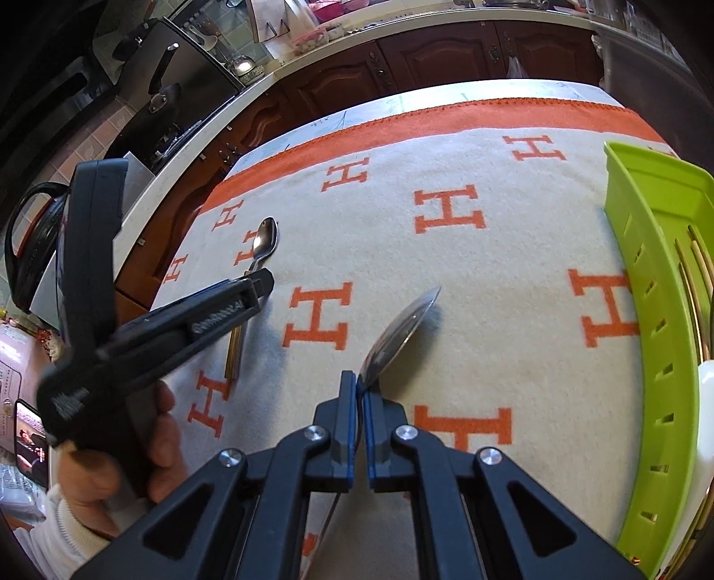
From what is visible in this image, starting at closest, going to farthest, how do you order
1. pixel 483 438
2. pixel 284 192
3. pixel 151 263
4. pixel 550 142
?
1. pixel 483 438
2. pixel 550 142
3. pixel 284 192
4. pixel 151 263

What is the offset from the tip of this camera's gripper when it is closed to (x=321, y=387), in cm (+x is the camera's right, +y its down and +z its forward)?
(-2.1, 0.7, 1.4)

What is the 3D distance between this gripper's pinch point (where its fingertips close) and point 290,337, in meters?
0.062

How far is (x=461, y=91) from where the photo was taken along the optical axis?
255 mm

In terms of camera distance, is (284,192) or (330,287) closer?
(330,287)

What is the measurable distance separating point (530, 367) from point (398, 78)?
88.8cm

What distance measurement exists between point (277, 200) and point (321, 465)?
0.859 feet

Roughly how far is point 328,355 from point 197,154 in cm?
53.3

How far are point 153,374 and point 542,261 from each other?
7.49 inches

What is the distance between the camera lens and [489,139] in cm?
18.3

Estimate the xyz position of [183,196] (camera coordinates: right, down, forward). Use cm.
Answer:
(-33.9, -21.6, 41.8)

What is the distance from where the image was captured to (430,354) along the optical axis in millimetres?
128

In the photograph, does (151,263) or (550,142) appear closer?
(550,142)

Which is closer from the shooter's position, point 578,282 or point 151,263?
point 578,282

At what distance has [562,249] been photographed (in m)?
0.120

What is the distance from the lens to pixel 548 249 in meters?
0.124

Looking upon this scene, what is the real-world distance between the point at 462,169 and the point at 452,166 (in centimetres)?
1.0

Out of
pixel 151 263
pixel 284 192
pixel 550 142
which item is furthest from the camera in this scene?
pixel 151 263

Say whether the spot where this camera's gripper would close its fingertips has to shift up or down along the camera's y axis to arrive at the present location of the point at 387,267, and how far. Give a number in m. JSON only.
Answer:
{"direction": "up", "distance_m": 0.061}

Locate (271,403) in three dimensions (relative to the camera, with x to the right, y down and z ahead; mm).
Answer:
(-52, 58, 151)

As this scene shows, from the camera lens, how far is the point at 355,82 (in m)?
0.640

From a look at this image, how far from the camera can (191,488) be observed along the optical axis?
0.051m

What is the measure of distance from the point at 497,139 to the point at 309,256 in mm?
190

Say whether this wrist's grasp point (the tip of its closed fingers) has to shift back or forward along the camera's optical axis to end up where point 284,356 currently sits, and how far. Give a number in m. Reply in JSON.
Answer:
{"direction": "forward", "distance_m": 0.035}

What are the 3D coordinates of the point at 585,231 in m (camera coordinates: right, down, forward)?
(0.136, -0.045, 0.117)

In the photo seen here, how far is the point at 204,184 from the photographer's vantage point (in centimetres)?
46.6

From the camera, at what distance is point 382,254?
17.0 cm
